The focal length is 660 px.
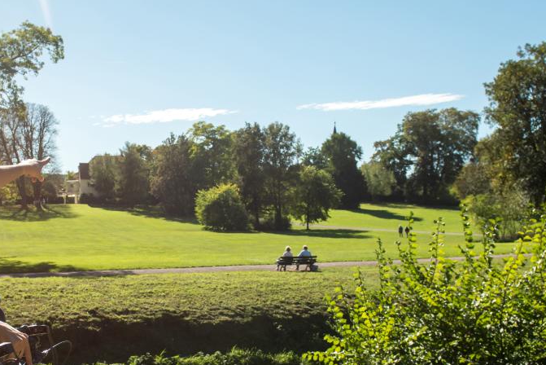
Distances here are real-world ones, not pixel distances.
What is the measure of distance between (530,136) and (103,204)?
4801cm

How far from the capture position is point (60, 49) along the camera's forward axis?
31.1 metres

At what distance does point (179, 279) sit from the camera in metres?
22.2

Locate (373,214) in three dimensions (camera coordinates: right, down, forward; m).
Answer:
(11.64, 3.90, 80.72)

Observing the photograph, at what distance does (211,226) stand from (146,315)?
132 ft

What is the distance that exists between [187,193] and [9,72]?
130 ft

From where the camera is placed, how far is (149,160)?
3001 inches

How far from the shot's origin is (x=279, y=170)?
63.5 m

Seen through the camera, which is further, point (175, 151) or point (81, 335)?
point (175, 151)

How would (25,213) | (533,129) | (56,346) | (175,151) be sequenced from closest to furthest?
(56,346)
(533,129)
(25,213)
(175,151)

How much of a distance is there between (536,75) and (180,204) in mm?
37878

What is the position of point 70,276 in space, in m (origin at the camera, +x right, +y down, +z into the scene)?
(-7.27, 3.37, 22.77)

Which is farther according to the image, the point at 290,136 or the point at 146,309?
the point at 290,136

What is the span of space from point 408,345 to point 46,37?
91.6 feet

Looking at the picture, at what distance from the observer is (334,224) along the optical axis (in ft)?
224

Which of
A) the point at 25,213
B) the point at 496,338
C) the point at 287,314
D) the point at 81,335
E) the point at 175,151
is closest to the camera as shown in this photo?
the point at 496,338

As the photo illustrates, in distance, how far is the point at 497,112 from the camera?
141 feet

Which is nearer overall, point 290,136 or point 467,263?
point 467,263

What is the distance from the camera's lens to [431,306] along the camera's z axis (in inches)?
273

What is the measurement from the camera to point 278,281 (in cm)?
2293

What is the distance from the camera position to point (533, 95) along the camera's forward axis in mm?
42148

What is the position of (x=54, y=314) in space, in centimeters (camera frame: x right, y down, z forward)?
(-554, 336, 1602)

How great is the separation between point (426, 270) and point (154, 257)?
88.4 feet
